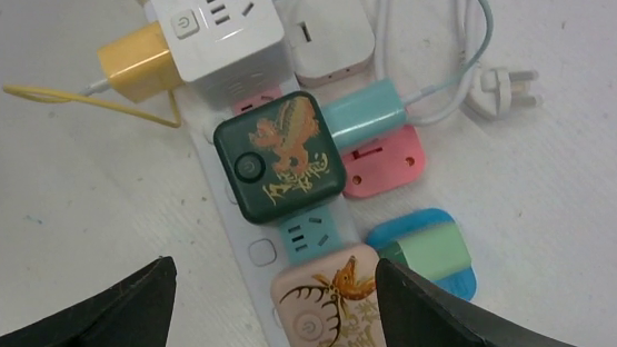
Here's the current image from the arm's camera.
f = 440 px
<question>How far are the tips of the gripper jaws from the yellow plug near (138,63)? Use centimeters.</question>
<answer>about 16.3 cm</answer>
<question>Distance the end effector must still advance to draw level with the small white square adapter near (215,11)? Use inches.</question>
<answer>about 5.8 in</answer>
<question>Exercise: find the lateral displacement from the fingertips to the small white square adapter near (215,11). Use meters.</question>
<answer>left by 0.032 m</answer>
